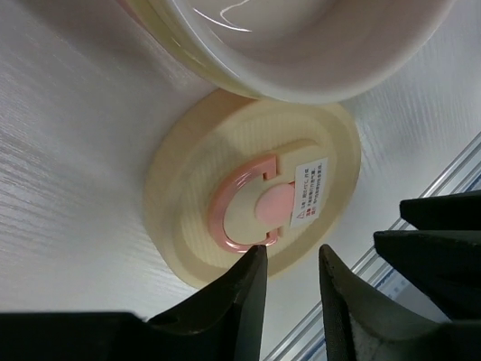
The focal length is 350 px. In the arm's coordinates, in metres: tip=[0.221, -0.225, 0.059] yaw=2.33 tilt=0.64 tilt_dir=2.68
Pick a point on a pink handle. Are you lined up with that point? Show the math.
Pink handle: at (263, 166)
Spot straight below the gripper: (252, 214)
Gap right in the image ≈ 0.008 m
Gap up in the image ≈ 0.024 m
Image right, in the arm's axes = (cos(yaw), sin(yaw)) = (cos(2.33), sin(2.33)) = (-0.688, 0.725)
Image up, in the arm's axes = (-sin(yaw), cos(yaw)) = (-0.725, -0.688)
Move = gap right × image right + gap up × image up = 0.008 × (-0.688, 0.725) + 0.024 × (-0.725, -0.688) = (-0.023, -0.011) m
Target = tip + move = (0.221, -0.225) + (-0.023, -0.011) = (0.198, -0.236) m
Length of the move = √((-0.023)² + (-0.011)²) = 0.025 m
Lined up (within 0.02 m)? 0.025 ≥ 0.02, so no
